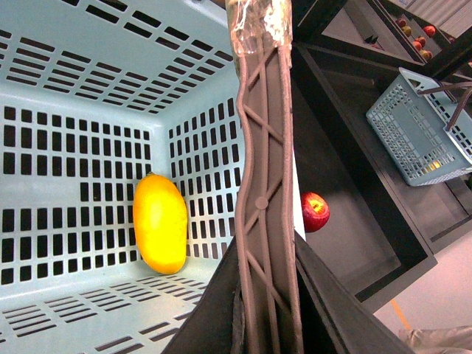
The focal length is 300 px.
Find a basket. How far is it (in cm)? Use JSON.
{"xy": [418, 121], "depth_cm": 90.5}
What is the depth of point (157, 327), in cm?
21.3
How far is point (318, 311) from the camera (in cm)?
6.5
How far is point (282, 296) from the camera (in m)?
0.069
